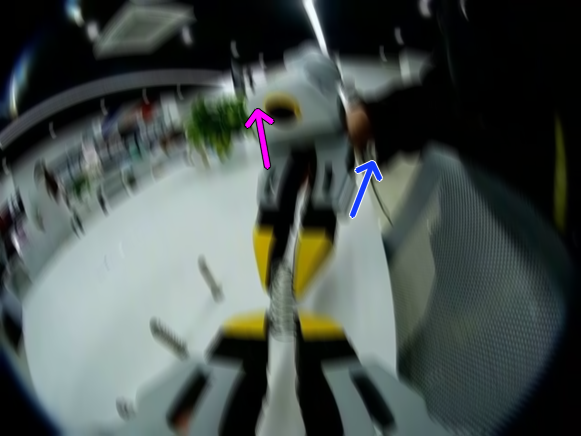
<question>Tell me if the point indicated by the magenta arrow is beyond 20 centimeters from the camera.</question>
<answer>no</answer>
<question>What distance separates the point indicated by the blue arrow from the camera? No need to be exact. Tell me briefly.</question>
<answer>Around 280 centimeters.</answer>
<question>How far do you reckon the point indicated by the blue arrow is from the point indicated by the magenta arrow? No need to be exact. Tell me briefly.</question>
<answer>roughly 317 centimeters</answer>
